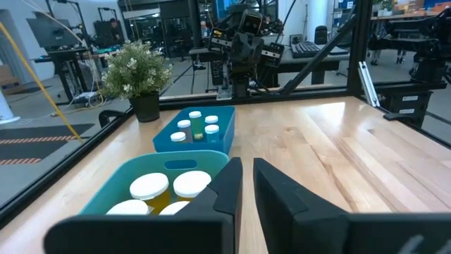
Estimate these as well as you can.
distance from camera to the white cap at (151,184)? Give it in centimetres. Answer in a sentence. The white cap at (151,184) appears at a camera distance of 27.3 cm.
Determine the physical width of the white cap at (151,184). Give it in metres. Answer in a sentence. For the white cap at (151,184), the width is 0.044 m.
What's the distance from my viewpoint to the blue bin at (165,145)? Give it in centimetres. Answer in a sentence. From the viewpoint of this photo, the blue bin at (165,145) is 38.2 cm away.
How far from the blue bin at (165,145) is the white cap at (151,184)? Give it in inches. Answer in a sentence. The Euclidean distance from the white cap at (151,184) to the blue bin at (165,145) measures 4.6 in.
